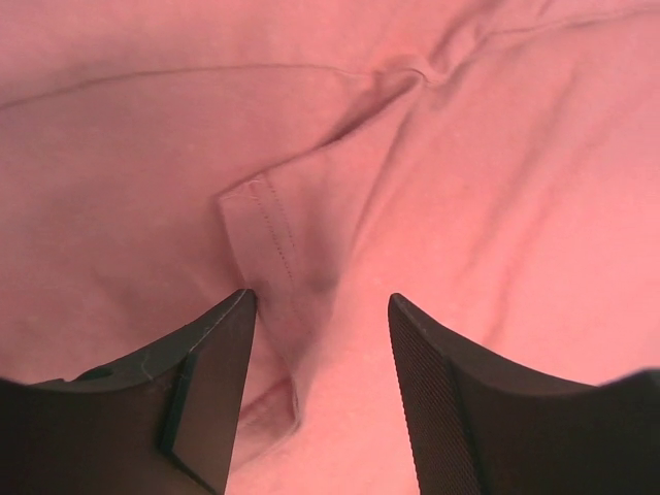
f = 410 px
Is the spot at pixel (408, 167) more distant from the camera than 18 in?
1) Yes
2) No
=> 2
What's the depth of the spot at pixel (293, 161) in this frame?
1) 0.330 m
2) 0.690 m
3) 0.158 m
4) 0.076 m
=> 3
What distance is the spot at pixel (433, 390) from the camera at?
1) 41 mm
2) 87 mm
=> 2
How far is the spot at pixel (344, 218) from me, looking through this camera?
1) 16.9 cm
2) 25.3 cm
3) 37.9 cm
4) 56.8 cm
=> 1
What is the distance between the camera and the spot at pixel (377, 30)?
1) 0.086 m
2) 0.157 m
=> 2
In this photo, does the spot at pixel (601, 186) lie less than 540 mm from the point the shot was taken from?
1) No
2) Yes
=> 2
